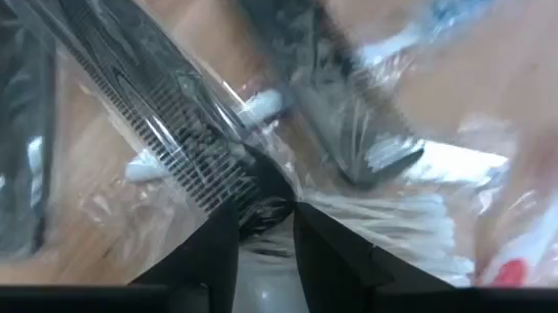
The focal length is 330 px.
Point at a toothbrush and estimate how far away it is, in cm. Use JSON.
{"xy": [458, 6], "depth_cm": 13.3}
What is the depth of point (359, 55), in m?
0.127
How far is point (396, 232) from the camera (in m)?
0.123
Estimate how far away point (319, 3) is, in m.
0.125
